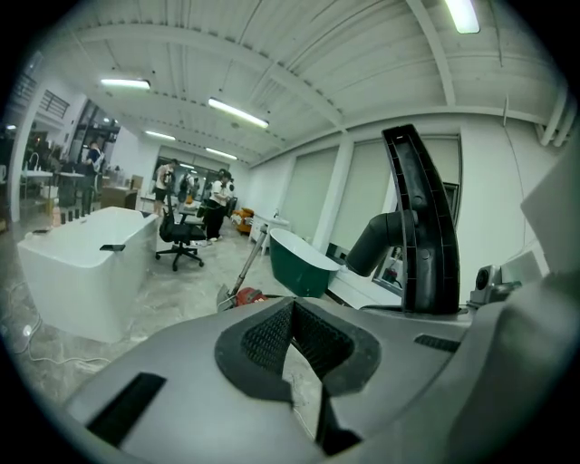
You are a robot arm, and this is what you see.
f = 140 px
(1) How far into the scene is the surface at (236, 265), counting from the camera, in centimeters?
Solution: about 199.3 centimeters
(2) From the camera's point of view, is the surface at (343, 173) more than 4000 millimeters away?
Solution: no
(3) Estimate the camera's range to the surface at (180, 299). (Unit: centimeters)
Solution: about 98.1 centimeters
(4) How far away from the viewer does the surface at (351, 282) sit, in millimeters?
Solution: about 1678 millimeters
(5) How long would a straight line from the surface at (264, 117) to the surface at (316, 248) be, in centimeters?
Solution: about 289.6 centimeters
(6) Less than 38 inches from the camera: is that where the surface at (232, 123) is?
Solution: no
